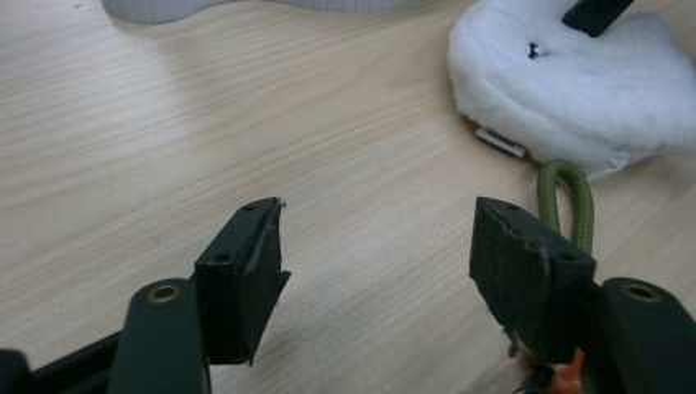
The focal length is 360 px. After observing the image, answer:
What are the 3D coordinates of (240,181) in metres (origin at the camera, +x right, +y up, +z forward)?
(-0.046, 0.007, 0.152)

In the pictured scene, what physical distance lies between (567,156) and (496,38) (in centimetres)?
7.4

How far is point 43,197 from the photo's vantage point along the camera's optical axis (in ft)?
0.446

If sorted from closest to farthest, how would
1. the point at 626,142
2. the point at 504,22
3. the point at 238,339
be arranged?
the point at 238,339 → the point at 626,142 → the point at 504,22

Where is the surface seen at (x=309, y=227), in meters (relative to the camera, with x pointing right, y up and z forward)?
(-0.015, -0.012, 0.142)

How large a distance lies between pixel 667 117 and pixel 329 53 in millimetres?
175

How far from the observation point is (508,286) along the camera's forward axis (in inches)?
3.14

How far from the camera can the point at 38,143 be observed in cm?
15.1

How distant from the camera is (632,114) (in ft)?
0.541

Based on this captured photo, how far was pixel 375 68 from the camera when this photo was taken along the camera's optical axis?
0.212 metres

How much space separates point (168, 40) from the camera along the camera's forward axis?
20.5 centimetres

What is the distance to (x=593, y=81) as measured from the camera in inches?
6.78

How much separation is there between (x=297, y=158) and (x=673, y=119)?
17.5cm

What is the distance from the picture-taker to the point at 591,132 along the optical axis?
0.169m

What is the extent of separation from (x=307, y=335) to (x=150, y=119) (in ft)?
0.411

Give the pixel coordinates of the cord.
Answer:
(585, 210)

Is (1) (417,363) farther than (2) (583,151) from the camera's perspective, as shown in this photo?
No

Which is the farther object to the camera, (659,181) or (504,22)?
(504,22)
